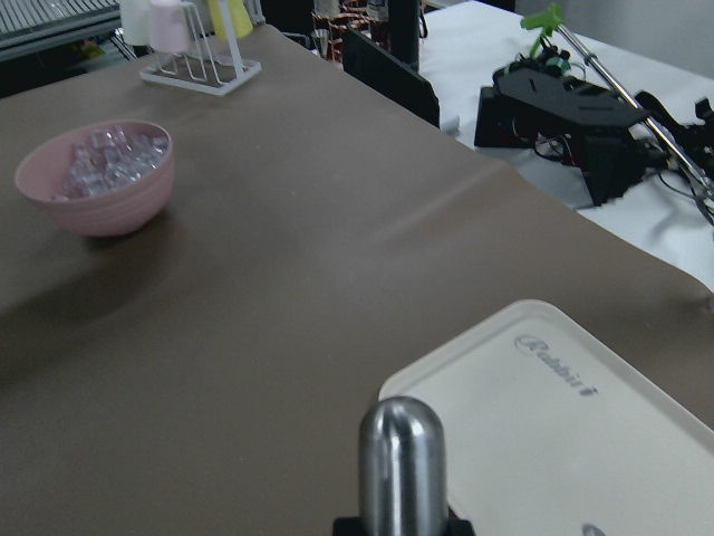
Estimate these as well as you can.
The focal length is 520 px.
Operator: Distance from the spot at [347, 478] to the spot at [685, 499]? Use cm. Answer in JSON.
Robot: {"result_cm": 26.9}
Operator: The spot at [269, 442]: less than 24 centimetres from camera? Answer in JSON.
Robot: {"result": false}
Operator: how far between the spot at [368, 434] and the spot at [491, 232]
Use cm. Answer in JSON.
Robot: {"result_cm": 55.5}
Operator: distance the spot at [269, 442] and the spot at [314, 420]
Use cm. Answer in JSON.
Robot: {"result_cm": 4.5}
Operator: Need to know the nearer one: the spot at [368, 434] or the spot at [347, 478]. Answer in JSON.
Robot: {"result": "spot at [368, 434]"}
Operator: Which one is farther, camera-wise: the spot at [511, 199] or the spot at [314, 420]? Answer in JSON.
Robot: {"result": "spot at [511, 199]"}
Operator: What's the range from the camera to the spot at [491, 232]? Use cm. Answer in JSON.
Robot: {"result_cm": 65.3}
